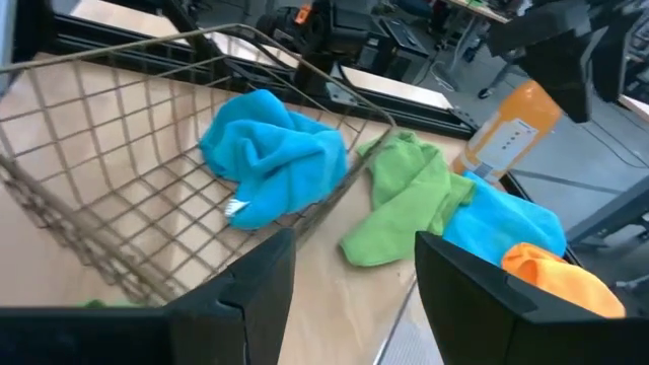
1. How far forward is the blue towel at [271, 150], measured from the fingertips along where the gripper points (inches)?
8.5 in
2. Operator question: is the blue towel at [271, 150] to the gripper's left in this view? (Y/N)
Y
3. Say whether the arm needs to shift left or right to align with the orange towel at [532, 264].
right
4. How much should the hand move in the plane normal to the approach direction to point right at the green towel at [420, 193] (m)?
right 0.108 m and down 0.102 m
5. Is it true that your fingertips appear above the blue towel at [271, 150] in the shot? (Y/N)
N
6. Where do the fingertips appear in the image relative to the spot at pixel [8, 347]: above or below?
above
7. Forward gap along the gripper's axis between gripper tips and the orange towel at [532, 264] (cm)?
22.5 cm
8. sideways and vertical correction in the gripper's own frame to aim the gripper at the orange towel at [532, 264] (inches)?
right 8.9 in and down 6.4 in
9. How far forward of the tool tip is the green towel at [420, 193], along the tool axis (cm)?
29.4 cm
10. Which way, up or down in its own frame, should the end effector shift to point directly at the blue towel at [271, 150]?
down
